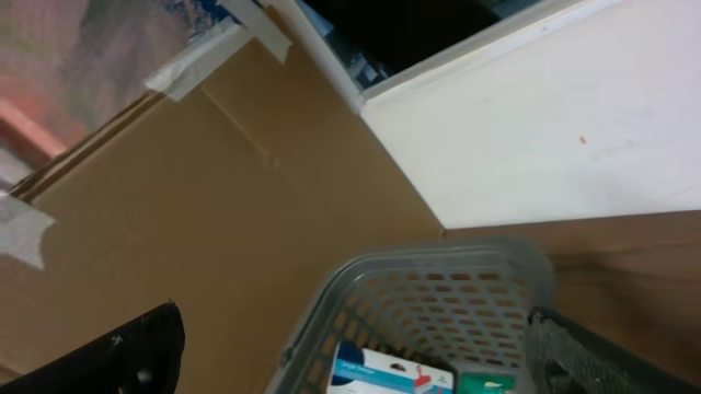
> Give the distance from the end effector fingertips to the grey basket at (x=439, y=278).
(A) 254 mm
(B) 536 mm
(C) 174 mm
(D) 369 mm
(D) 369 mm
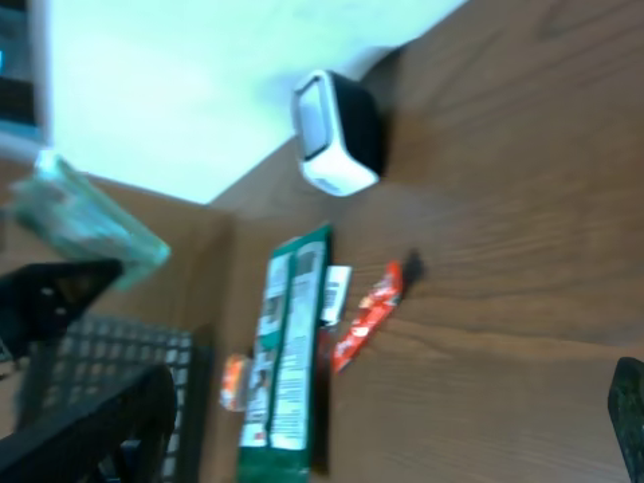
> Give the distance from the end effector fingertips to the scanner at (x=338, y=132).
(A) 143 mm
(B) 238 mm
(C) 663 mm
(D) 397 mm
(D) 397 mm
